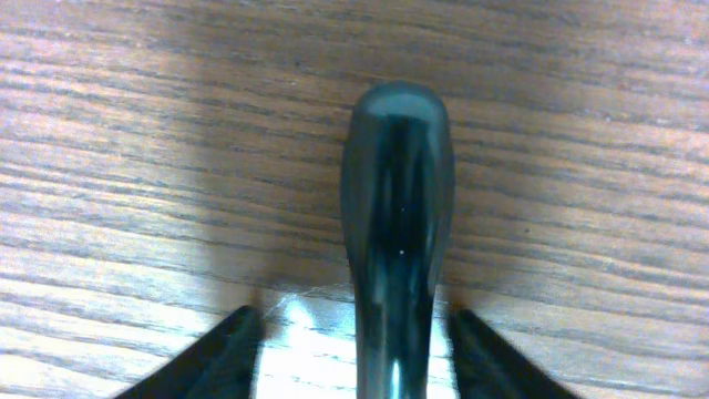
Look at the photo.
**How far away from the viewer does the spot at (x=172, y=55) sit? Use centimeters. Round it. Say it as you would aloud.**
Eight centimetres.

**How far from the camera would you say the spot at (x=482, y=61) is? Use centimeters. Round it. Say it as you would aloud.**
Eight centimetres.

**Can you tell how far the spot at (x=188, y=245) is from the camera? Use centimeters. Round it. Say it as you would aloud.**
Nine centimetres.

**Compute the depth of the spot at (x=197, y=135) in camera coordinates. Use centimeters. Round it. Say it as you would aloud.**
Nine centimetres.

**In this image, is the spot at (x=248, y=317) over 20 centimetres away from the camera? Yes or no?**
No.

